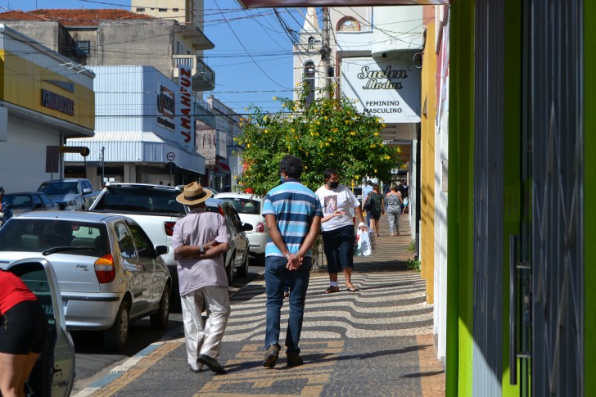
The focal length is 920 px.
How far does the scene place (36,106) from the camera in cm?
4312

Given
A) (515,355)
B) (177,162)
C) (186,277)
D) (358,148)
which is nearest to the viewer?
(515,355)

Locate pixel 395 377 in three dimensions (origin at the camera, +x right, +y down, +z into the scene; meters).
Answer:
(0.79, 1.45, 7.46)

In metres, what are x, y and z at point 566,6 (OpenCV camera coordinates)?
(0.62, -0.45, 2.14)

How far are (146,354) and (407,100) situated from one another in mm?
10582

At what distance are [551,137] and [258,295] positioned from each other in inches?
502

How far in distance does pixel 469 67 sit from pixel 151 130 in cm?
5595

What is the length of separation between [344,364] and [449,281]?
2.96 metres

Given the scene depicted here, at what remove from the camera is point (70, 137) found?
52.4 meters

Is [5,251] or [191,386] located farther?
[5,251]

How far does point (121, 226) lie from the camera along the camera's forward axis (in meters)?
10.6

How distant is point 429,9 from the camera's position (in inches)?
633

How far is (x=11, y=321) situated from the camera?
5.56 meters

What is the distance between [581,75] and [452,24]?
371cm

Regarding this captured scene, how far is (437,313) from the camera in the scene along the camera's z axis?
8.59m

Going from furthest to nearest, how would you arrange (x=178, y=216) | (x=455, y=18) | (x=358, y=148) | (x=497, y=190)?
1. (x=358, y=148)
2. (x=178, y=216)
3. (x=455, y=18)
4. (x=497, y=190)

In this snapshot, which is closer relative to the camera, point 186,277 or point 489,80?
point 489,80

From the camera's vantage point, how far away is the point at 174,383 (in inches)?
306

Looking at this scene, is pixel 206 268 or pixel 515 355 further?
pixel 206 268

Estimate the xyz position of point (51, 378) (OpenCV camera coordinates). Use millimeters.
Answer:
(-1582, 1158, 5915)

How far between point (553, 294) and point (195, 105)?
238 ft

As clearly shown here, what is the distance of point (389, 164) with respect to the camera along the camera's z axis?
17.6 m

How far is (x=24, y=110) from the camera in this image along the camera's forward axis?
136ft
